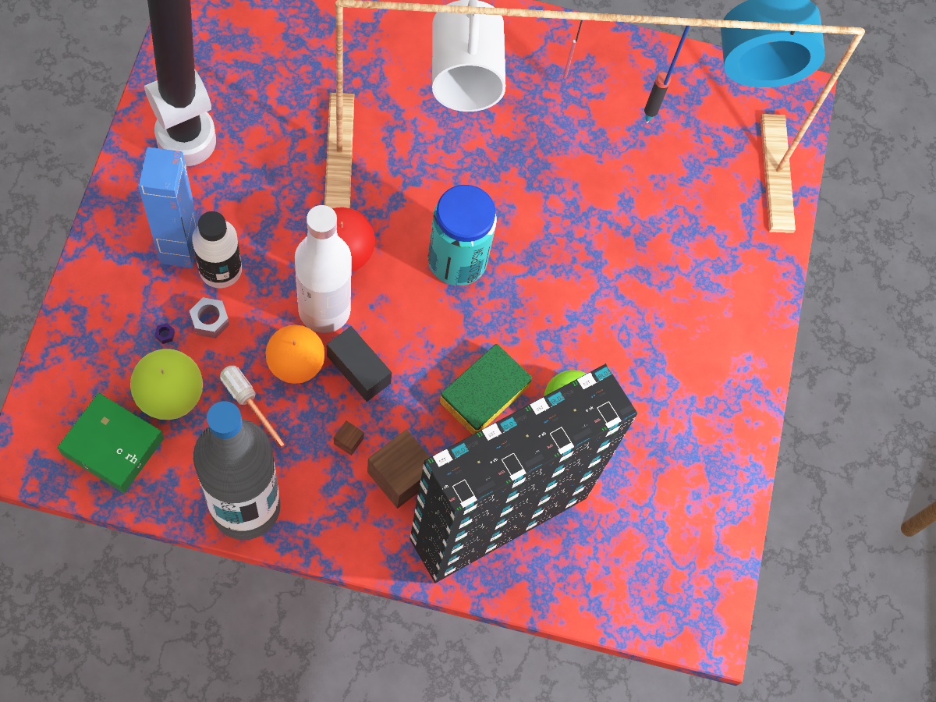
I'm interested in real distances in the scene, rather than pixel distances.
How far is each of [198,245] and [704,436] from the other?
607 mm

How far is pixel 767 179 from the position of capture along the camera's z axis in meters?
1.728

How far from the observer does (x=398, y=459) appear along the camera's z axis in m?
1.514

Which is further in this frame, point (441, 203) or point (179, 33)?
point (441, 203)

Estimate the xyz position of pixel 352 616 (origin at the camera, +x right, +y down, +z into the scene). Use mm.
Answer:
(-194, 444, 2361)

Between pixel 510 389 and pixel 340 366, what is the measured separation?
192 mm

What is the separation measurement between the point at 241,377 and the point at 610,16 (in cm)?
55.7

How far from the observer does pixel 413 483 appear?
1.506 metres

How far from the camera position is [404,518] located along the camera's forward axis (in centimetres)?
154.6

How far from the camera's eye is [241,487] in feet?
4.419

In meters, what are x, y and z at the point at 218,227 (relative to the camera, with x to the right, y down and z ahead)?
(-0.269, -0.134, 1.526)

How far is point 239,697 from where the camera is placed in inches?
90.47

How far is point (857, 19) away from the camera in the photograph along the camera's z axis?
2889 mm

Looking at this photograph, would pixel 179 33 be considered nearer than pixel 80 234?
Yes

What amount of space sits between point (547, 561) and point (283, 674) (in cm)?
91.8

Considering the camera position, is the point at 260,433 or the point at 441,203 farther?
the point at 441,203

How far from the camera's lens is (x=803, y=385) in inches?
101.66
